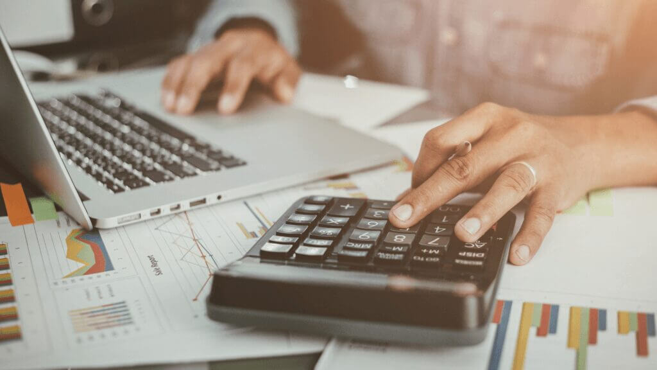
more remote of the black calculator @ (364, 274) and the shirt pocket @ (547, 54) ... shirt pocket
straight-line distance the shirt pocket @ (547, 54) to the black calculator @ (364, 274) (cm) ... 47.9
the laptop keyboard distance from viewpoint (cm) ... 66.9
